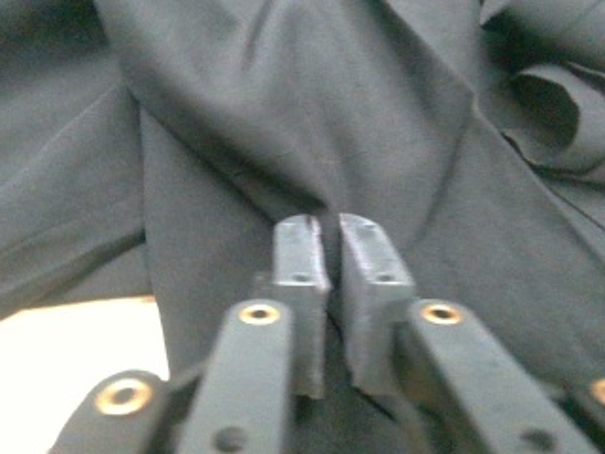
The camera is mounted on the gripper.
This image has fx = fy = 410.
If I'm looking through this camera, how far away is pixel x=27, y=294 (millimeters)?
102 mm
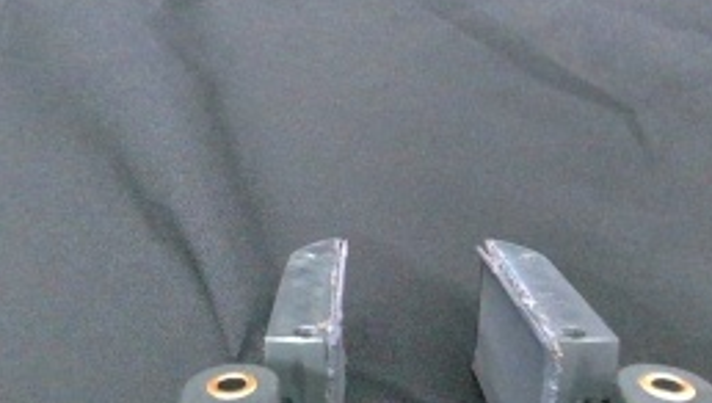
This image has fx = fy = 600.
If I'm looking through this camera, how far away is pixel x=216, y=393 (millimeters)?
67 mm
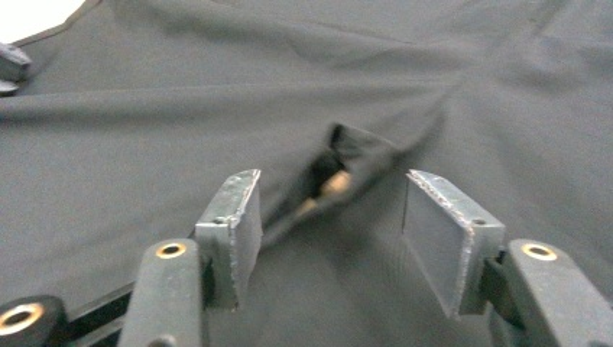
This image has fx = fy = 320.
If I'm looking through this camera, how far away is pixel x=327, y=113 (millimeters)?
197 mm
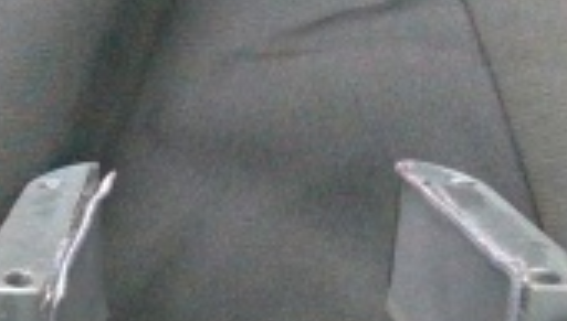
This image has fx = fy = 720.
If I'm looking through this camera, how far away is pixel x=432, y=61 (millimeters)?
155 mm
